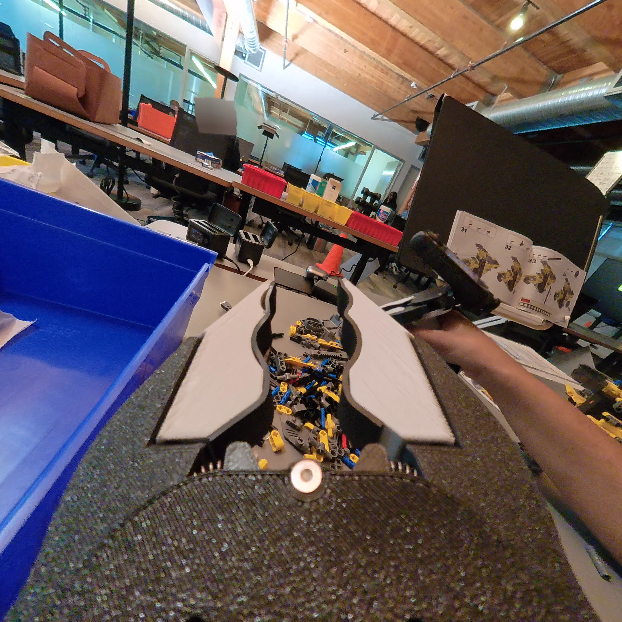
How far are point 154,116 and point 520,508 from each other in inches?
188.21

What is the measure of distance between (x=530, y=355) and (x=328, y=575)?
1.054 meters

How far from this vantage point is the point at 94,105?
1.406m

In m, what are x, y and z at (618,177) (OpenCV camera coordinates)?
(2.120, -0.920, 1.797)

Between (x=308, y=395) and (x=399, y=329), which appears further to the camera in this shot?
(x=308, y=395)

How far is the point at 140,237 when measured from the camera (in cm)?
24.5

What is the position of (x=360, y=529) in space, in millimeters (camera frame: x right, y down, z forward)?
(8, 38, 45)

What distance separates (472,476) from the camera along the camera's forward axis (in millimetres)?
56

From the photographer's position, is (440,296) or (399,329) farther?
(440,296)

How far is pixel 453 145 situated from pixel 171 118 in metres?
4.406

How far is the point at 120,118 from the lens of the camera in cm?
235.3

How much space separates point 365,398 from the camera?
0.072 meters

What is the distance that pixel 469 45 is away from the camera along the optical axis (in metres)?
3.390

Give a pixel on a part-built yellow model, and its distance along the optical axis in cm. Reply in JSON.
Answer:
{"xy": [599, 400], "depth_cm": 36.0}

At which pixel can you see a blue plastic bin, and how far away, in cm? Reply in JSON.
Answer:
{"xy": [84, 303], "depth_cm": 26.3}

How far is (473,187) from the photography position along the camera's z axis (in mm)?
458

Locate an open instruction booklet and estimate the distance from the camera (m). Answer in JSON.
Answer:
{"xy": [514, 266], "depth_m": 0.486}

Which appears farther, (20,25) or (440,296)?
(20,25)

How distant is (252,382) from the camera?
7.7 cm

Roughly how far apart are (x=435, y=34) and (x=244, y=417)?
506.0 centimetres
